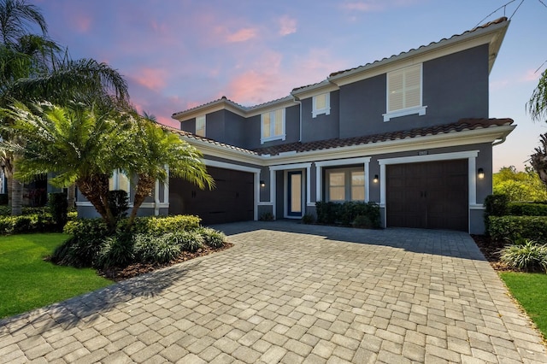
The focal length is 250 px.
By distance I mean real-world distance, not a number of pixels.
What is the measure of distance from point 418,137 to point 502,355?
27.3 feet

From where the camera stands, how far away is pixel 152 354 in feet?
7.67

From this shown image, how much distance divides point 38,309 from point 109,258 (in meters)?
1.79

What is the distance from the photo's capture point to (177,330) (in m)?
2.74

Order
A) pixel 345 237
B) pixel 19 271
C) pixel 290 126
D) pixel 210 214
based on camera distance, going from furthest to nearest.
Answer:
pixel 290 126 → pixel 210 214 → pixel 345 237 → pixel 19 271

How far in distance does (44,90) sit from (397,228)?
42.9 feet

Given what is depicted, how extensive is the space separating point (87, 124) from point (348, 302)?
593 cm

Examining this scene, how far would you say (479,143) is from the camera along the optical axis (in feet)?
27.7

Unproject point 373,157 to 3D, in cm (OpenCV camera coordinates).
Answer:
(425, -104, 1047)

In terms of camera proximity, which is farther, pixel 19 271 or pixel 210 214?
pixel 210 214

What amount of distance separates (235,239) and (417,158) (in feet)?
24.7

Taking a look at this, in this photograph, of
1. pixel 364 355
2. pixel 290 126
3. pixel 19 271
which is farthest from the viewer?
pixel 290 126

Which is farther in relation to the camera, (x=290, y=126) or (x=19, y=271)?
(x=290, y=126)

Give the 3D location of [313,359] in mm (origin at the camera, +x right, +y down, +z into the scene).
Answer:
(368, 1641, 2270)

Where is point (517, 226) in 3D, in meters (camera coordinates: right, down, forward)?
(6.34, 1.17, 6.37)

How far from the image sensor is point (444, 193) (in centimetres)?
934

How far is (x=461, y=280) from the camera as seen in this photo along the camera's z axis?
4.27 metres

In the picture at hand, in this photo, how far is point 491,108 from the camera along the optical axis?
31.3ft

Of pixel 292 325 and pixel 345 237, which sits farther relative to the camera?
pixel 345 237

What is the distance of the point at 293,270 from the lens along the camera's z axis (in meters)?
4.79

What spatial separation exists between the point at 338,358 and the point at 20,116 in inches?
272

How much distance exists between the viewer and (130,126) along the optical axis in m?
5.97

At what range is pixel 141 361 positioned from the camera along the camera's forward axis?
7.36 ft
